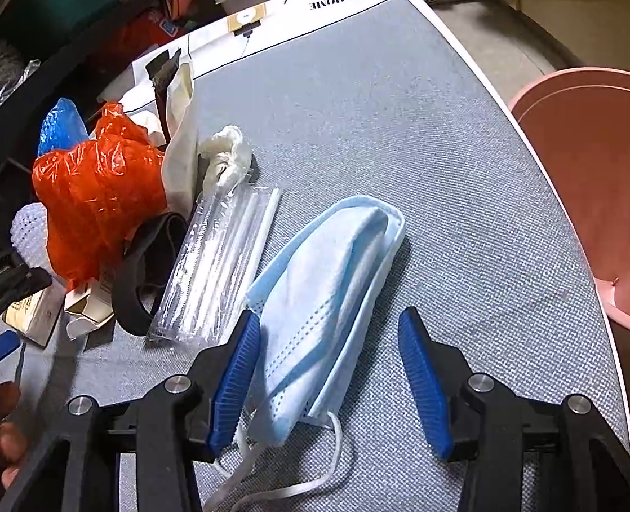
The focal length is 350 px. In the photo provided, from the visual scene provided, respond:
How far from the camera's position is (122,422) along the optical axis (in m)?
0.069

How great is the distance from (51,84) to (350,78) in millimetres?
425

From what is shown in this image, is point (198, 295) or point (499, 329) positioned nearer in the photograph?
point (499, 329)

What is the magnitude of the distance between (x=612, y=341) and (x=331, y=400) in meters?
0.098

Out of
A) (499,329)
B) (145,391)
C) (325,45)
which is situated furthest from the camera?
(325,45)

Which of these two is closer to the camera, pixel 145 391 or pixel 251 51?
pixel 145 391

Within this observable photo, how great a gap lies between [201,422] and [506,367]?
90 millimetres

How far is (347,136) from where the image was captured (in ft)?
0.632

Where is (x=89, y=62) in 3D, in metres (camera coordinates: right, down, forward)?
(-0.493, -0.404, 0.540)

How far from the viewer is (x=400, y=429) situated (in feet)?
0.340

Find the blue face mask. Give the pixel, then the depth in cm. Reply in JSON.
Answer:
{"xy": [323, 310], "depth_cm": 11.2}

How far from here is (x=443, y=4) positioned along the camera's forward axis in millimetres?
930

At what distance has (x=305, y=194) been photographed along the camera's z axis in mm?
182

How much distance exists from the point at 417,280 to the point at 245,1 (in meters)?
0.973

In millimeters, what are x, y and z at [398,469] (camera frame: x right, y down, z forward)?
(27, 71, 96)

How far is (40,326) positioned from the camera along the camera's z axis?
0.208 m

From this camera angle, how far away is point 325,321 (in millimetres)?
110

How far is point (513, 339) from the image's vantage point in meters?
0.097
